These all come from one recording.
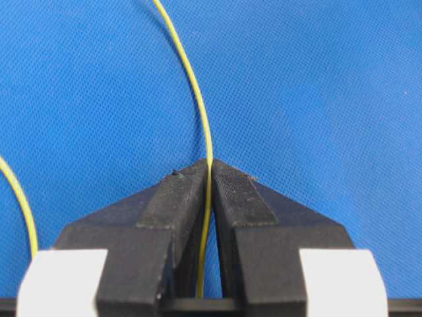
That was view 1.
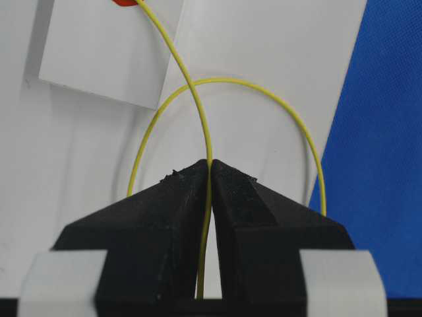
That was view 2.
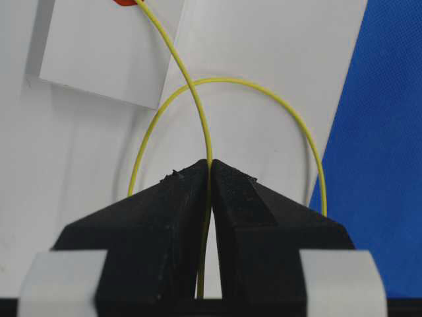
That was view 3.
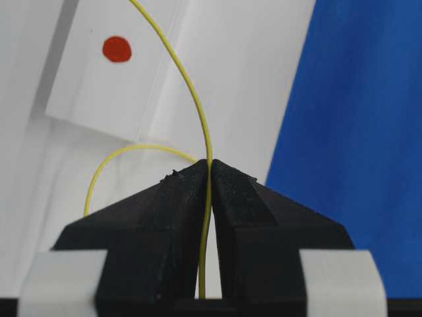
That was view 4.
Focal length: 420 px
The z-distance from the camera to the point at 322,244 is 7 centimetres.
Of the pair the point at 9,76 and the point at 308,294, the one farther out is the point at 9,76.
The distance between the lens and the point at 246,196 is 10 centimetres.
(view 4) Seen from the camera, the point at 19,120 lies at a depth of 25 centimetres.
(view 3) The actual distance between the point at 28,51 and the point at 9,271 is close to 11 centimetres.
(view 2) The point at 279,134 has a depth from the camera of 22 centimetres.
